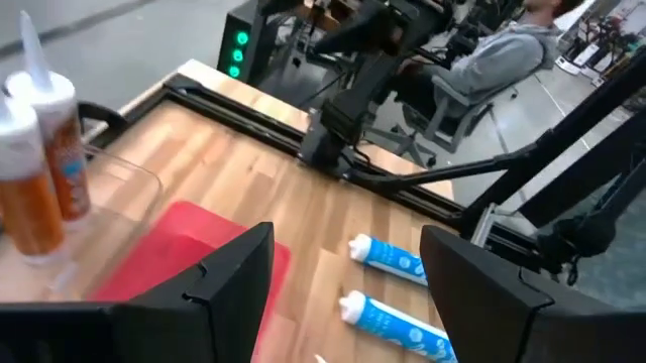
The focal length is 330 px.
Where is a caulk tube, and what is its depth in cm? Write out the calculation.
Location: (373, 252)
Opposite edges: (385, 270), (394, 246)
Apparent size = √((394 - 385)² + (270 - 246)²) = 26 px
Real size ≈ 4.7 cm
Depth = focal length × real size / apparent size = 330 × 4.7 / 26 = 59.7 cm
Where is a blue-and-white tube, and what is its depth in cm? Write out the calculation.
Location: (370, 316)
Opposite edges: (393, 342), (405, 315)
Apparent size = √((405 - 393)² + (342 - 315)²) = 30 px
Real size ≈ 4.5 cm
Depth = focal length × real size / apparent size = 330 × 4.5 / 30 = 49.5 cm
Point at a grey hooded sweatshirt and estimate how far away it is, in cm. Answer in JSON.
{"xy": [523, 58], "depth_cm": 134.7}
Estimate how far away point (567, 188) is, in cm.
229.7
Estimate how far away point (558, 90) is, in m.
4.605
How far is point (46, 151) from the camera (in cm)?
33.2
